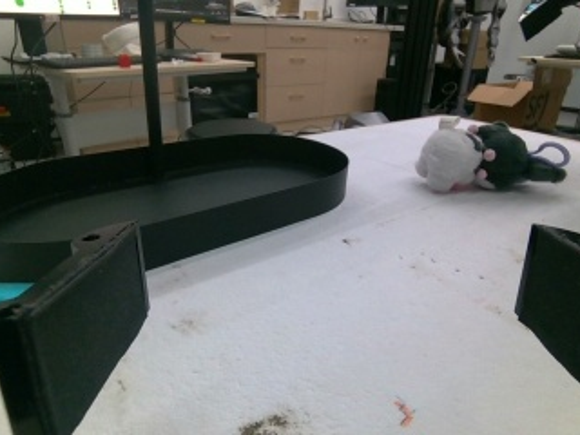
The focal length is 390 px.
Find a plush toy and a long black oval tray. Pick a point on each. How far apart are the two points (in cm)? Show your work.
Plush toy: at (479, 156), depth ≈ 34.6 cm
Long black oval tray: at (207, 193), depth ≈ 34.6 cm
Gap across the image ≈ 24.2 cm
Depth gap = 34.6 - 34.6 = 0.0 cm
Distance = √(gap across the image² + depth gap²) = √(24.2² + 0.0²) = 24.2 cm
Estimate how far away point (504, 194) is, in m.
0.368
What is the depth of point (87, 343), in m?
0.071
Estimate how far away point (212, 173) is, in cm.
38.9
